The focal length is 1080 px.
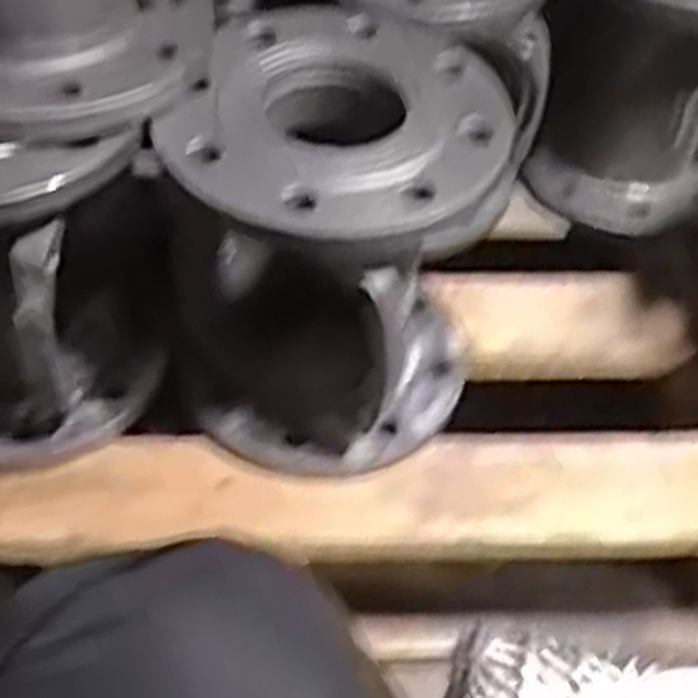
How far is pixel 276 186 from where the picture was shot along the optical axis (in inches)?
21.54

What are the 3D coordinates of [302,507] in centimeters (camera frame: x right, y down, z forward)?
(-2.9, 9.8, 68.2)

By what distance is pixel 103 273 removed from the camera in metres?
0.673

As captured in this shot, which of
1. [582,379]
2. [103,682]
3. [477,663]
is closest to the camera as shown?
[103,682]

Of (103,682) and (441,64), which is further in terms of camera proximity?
(441,64)

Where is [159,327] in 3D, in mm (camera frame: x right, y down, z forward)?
(-121, -14, 701)

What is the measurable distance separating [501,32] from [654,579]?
376mm

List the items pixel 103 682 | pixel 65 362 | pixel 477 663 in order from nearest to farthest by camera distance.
pixel 103 682
pixel 477 663
pixel 65 362

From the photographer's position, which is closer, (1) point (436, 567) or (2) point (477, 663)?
(2) point (477, 663)

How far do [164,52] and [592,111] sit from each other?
1.126 ft

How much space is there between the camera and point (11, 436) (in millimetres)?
701

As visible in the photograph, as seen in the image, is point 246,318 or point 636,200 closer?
point 246,318

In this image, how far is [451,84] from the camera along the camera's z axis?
59.4 cm

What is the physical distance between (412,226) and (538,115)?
1.006 feet

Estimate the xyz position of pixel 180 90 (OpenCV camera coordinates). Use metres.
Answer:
(-0.088, -0.136, 0.565)

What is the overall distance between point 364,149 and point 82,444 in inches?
10.93

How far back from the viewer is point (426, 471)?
695 mm

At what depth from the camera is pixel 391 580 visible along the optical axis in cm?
71.4

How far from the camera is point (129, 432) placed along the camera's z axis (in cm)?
71.1

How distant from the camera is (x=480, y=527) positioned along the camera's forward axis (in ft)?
2.184

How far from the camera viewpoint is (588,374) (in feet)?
2.530

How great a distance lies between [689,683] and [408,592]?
15.23 inches

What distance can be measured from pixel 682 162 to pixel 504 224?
164 mm
